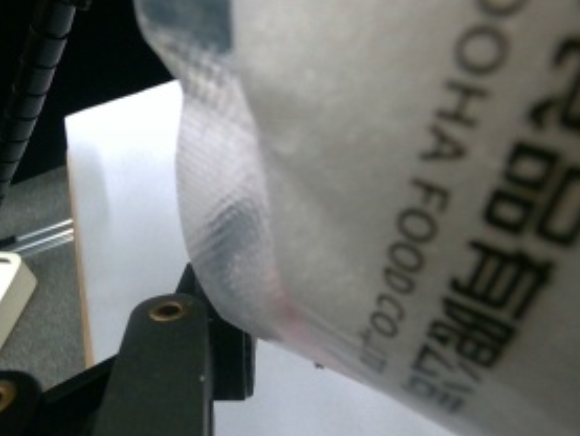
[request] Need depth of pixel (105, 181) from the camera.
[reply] 30.9 cm
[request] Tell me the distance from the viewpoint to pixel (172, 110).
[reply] 35.2 cm
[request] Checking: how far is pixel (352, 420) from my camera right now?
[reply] 18.7 cm
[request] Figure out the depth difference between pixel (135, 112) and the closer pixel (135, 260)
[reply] 9.7 cm
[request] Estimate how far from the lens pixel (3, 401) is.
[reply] 6.2 cm
